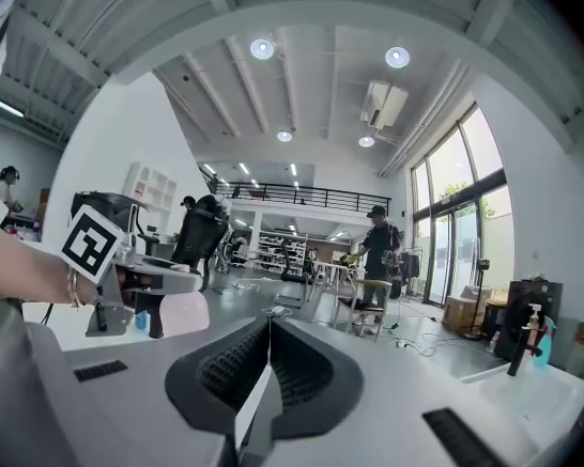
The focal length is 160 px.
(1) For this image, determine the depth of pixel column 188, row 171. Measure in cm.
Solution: 329.0 cm
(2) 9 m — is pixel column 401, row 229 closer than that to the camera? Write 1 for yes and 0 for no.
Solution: 1
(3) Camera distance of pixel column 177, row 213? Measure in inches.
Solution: 120.2 in
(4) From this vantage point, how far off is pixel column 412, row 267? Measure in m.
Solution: 4.280 m
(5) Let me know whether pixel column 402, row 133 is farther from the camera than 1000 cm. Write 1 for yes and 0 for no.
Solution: 0
